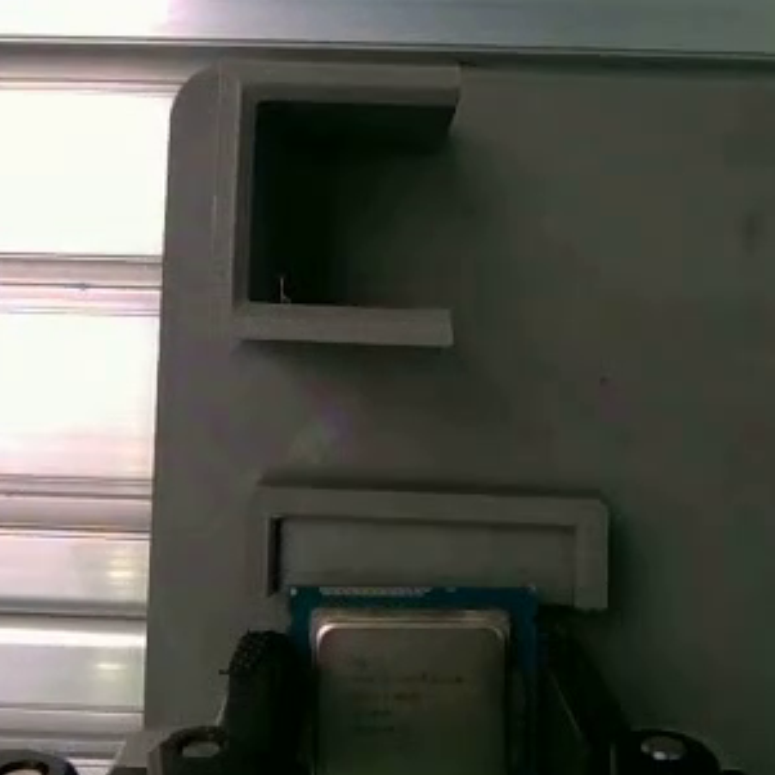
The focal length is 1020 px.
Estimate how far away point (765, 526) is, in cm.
17.4
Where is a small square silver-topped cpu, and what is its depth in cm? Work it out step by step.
Pixel: (413, 681)
Edge pixels: (317, 719), (505, 719)
Apparent size = 505 − 317 = 188 px
Actual size ≈ 2.7 cm
Distance = focal length × actual size ÷ apparent size = 1020 × 2.7 ÷ 188 = 14.6 cm
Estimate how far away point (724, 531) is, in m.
0.174
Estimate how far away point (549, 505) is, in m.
0.165
